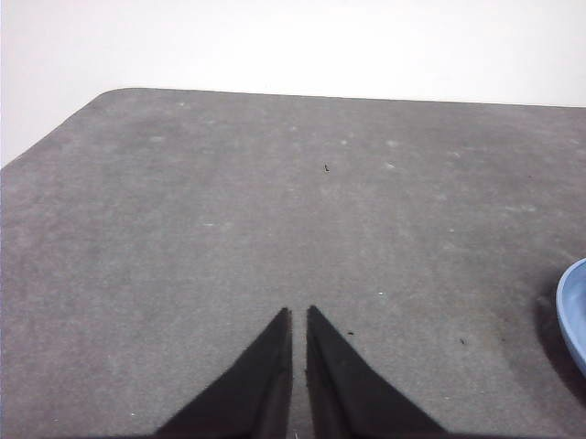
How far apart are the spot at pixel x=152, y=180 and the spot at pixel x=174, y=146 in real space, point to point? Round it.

Estimated: 3 in.

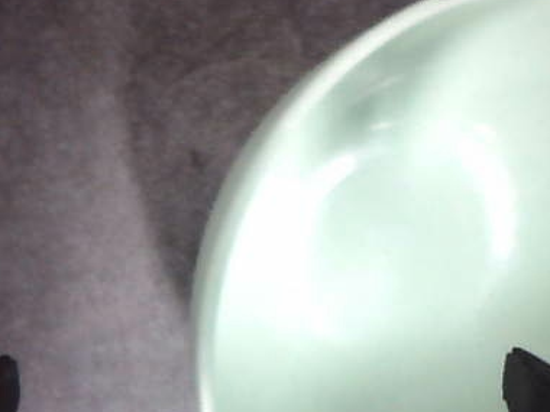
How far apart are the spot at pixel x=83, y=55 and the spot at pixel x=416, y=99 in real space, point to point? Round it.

Estimated: 3 in.

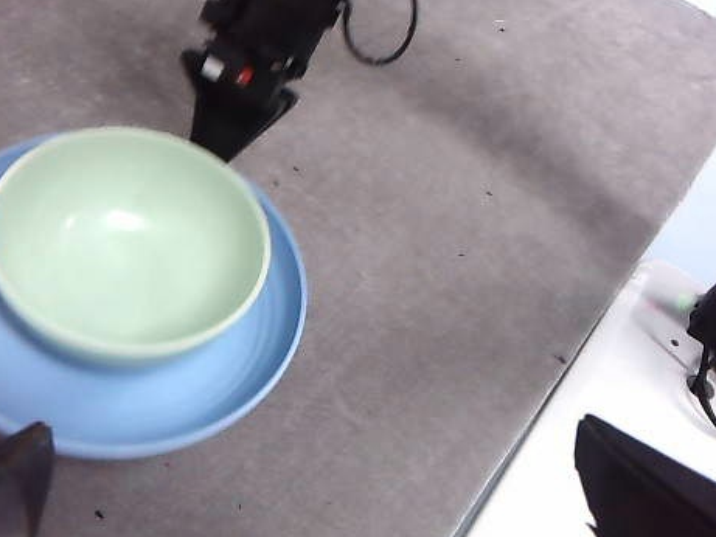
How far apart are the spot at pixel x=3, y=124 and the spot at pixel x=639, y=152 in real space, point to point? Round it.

Estimated: 22 in.

